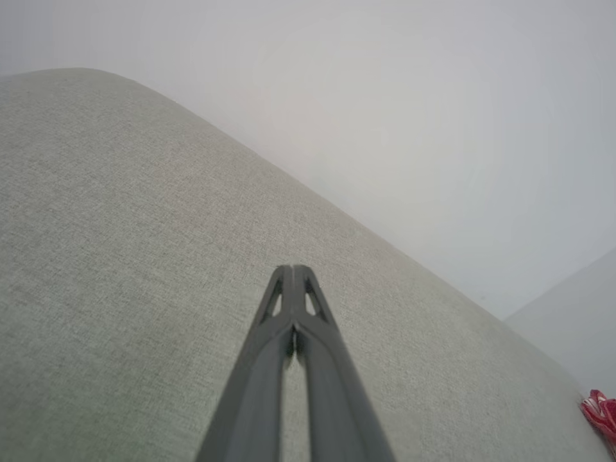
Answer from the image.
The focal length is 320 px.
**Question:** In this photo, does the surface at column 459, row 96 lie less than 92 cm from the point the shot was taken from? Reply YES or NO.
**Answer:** YES

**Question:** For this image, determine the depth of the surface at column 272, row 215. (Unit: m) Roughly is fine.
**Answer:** 0.32 m

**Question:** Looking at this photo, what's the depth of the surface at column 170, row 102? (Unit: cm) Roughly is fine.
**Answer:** 38 cm

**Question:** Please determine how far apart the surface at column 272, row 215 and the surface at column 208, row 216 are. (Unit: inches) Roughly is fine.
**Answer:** 3 in

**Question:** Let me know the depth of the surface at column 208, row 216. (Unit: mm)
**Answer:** 264 mm

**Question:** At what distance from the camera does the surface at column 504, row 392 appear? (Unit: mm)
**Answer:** 318 mm

